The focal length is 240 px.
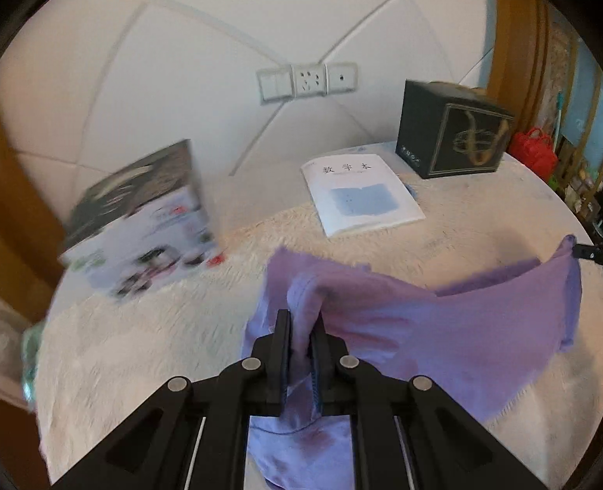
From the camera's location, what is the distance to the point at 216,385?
6.3 cm

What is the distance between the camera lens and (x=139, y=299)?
0.289 meters

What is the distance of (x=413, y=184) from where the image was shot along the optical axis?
392 millimetres

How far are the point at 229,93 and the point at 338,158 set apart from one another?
0.957 feet

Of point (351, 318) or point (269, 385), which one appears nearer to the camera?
point (269, 385)

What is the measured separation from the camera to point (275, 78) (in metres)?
0.453

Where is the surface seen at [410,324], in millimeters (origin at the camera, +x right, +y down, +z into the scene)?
(76, 54, 148)

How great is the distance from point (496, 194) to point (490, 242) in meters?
0.160

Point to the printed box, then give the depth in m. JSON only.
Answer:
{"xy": [140, 221], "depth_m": 0.222}

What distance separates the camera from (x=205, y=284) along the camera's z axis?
0.979 feet

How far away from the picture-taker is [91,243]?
0.200 m

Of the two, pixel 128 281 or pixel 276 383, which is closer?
pixel 276 383

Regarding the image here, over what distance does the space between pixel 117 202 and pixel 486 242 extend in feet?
1.699

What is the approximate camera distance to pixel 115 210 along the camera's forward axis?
20.9 cm

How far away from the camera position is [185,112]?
0.439 meters

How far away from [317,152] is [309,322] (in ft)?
1.960

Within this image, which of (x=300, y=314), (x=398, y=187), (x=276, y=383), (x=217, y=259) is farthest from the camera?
(x=398, y=187)

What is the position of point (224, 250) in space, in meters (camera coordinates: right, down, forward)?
(-0.109, 0.007, 0.330)

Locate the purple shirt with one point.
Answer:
(436,342)

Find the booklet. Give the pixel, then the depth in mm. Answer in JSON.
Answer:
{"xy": [362, 194], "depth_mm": 361}
